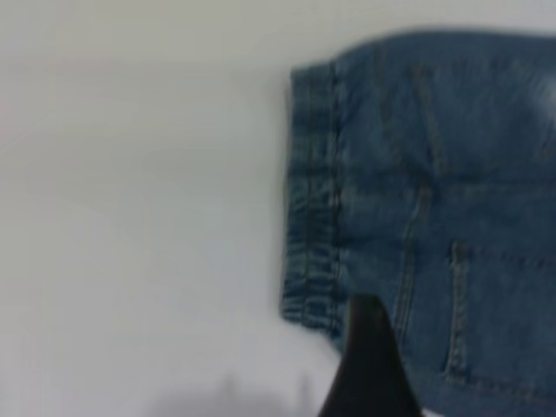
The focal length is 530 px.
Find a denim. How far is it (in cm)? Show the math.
Position in the image: (421, 171)
Edge pixels: (418, 33), (418, 397)
Size in the image = 397 − 33 = 364 px
True size ≈ 33.2 cm
Depth = focal length × true size ÷ size in the image = 530 × 33.2 ÷ 364 = 48.3 cm
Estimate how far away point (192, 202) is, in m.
0.459
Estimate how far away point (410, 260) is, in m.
0.436
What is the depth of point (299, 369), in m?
0.415
